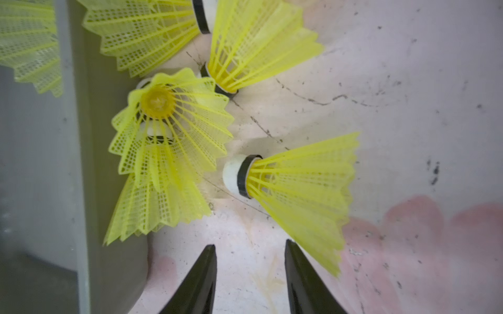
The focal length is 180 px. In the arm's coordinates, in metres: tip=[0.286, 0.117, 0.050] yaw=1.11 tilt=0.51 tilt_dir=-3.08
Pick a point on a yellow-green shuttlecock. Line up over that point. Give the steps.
Yellow-green shuttlecock: at (144, 29)
Going straight down, the gripper lands at: (263, 224)
Error right in the image ≈ -0.063 m
Error up in the image ≈ 0.117 m
Image right, in the arm's axes = (cos(yaw), sin(yaw)) = (cos(1.11), sin(1.11)) = (0.445, 0.896)
Image up, in the arm's axes = (-sin(yaw), cos(yaw)) = (-0.896, 0.445)
Move = error right × image right + error up × image up = -0.063 × (0.445, 0.896) + 0.117 × (-0.896, 0.445) = (-0.133, -0.004) m
New position = tip + move = (0.286, 0.117) + (-0.133, -0.004) = (0.153, 0.113) m
Distance to move = √((-0.133)² + (-0.004)²) = 0.133 m
Lined up already (within 0.02 m)? 0.133 ≥ 0.02, so no
